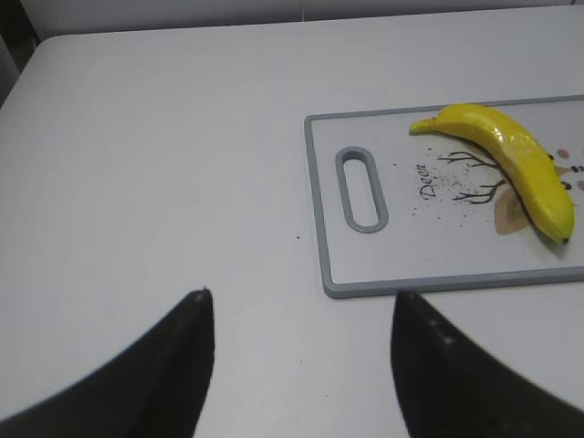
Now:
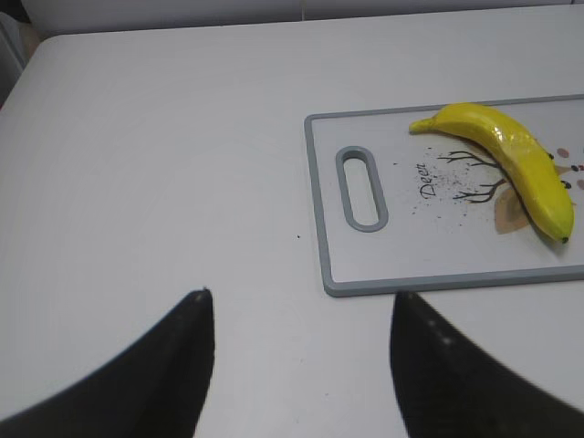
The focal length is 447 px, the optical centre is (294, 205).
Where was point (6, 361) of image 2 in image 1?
[5, 363]
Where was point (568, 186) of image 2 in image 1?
[569, 187]
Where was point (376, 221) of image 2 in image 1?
[376, 222]
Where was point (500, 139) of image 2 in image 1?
[500, 139]
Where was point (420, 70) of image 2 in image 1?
[420, 71]
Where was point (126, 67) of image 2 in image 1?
[125, 68]
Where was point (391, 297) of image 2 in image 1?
[392, 298]
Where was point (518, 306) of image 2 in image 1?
[519, 307]
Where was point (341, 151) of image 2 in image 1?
[341, 152]
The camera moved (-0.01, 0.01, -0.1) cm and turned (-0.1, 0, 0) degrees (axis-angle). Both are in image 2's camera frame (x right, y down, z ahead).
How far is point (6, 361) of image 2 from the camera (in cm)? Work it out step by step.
Same point in image 1: (5, 363)
Lens distortion: small
With the camera's turn undone = (5, 363) rotated by (0.1, 0, 0) degrees = (5, 362)
Disparity in x = 5 - 6 = -1 px, too small to triangulate
Depth by eye ~ 34.2 cm
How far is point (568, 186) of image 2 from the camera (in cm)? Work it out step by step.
Same point in image 1: (569, 187)
Lens distortion: small
With the camera's turn undone = (569, 187) rotated by (0.1, 0, 0) degrees = (569, 186)
Disparity in x = 569 - 568 = 1 px, too small to triangulate
Depth by eye ~ 42.6 cm
